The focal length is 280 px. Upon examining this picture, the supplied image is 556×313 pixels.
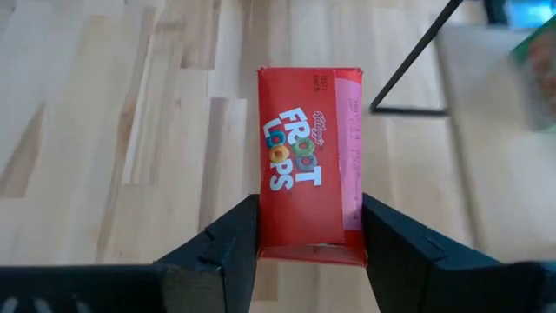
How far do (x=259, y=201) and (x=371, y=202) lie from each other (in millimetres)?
38

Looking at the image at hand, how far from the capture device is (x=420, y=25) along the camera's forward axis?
420mm

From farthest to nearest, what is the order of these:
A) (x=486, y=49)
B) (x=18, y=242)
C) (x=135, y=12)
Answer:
(x=135, y=12) → (x=18, y=242) → (x=486, y=49)

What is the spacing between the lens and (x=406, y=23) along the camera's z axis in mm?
418

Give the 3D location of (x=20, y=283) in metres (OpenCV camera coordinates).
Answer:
(-0.033, 0.016, 0.036)

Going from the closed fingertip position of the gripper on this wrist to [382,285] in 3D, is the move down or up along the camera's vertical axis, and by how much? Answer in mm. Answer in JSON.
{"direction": "down", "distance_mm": 18}

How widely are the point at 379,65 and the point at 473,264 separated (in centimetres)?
37.7

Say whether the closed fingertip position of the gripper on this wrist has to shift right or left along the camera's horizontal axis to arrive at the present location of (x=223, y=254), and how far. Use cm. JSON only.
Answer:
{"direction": "left", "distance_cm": 2.4}

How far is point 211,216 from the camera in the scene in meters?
0.31

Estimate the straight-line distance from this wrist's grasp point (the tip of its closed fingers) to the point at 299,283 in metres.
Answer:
0.22

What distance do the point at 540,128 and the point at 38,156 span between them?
470 millimetres

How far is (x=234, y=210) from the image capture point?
90 mm

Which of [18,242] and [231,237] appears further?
[18,242]

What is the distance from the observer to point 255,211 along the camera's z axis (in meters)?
0.09

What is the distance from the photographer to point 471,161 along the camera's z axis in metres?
0.19

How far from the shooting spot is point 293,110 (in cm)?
10.1

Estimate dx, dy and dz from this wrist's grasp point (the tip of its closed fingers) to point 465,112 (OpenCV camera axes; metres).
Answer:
(0.121, -0.051, 0.094)

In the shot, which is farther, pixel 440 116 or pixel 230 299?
pixel 440 116

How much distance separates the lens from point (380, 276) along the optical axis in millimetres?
80

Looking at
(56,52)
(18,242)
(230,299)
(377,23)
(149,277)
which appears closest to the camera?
(149,277)

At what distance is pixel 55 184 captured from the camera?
303 millimetres

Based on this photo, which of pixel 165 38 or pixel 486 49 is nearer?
pixel 486 49

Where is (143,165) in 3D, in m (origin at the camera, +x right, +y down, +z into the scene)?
(-0.158, 0.010, 0.318)

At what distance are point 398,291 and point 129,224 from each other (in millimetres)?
299

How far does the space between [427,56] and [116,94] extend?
421 mm

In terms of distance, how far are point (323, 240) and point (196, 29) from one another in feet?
1.25

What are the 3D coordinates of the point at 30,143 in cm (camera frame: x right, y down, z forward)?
(-28.5, -1.5, 31.5)
